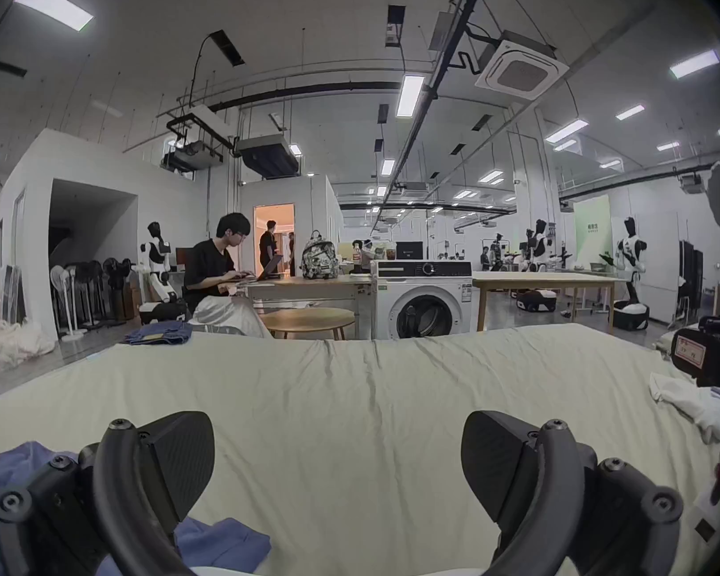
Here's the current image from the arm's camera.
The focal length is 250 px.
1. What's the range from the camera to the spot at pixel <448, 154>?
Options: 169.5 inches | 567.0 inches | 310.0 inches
310.0 inches
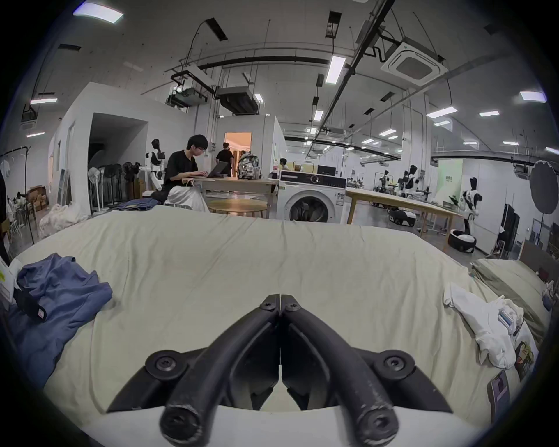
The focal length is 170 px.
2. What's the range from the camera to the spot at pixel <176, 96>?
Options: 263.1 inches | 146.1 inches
146.1 inches
